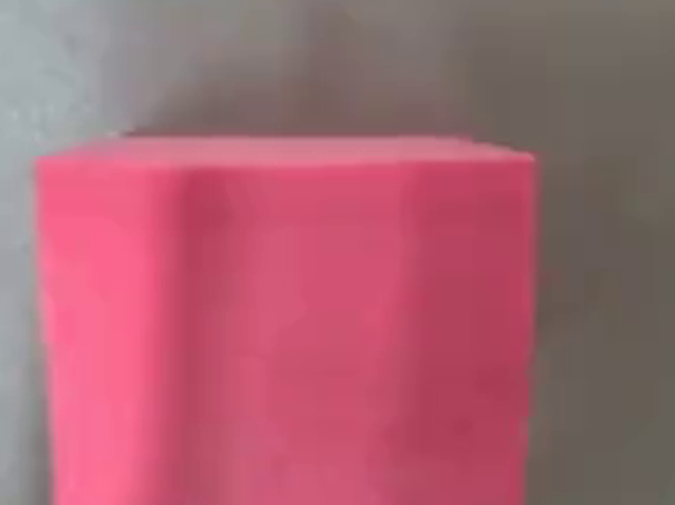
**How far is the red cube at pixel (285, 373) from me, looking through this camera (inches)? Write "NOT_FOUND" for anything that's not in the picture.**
4.4

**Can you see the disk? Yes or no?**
no

